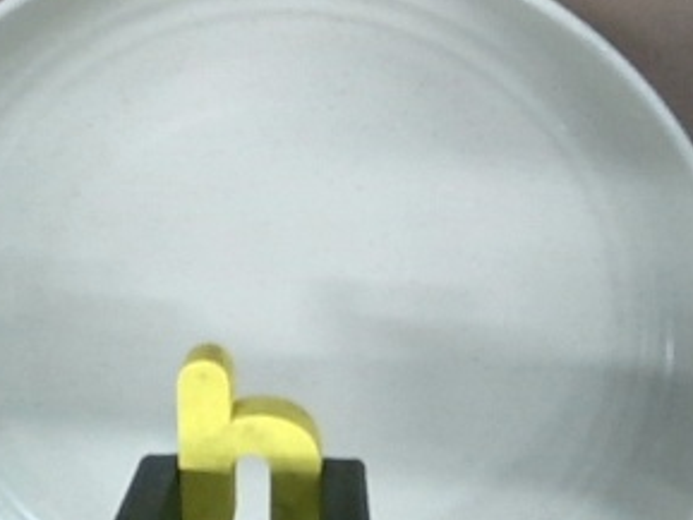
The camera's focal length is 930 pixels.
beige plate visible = true
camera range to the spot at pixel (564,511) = 9.0 inches
